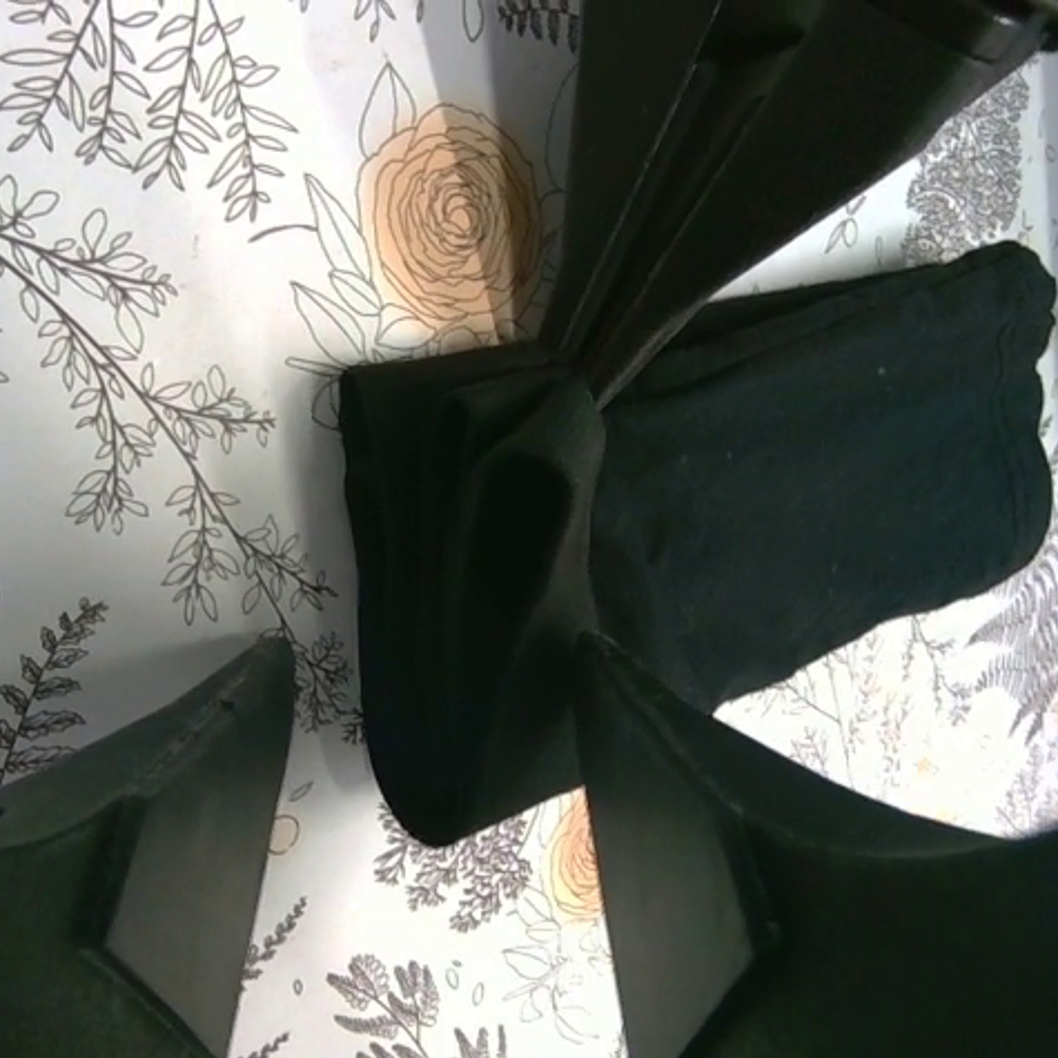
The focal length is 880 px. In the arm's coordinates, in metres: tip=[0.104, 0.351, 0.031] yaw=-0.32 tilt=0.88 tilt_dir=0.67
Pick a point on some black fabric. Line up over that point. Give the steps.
Black fabric: pixel (834, 446)
Where the gripper would land: (429, 656)
Error right in the image ≈ 0.116 m
Error up in the image ≈ 0.032 m
Image right, in the arm's axes = (cos(yaw), sin(yaw)) = (cos(-0.32), sin(-0.32)) = (0.949, -0.315)
Image up, in the arm's axes = (-sin(yaw), cos(yaw)) = (0.315, 0.949)
Move = error right × image right + error up × image up = 0.116 × (0.949, -0.315) + 0.032 × (0.315, 0.949) = (0.120, -0.006) m
Target = tip + move = (0.104, 0.351) + (0.120, -0.006) = (0.224, 0.345) m
Distance to move = √(0.120² + (-0.006)²) = 0.120 m
Lined up to begin with (within 0.02 m)? 0.120 ≥ 0.02, so no
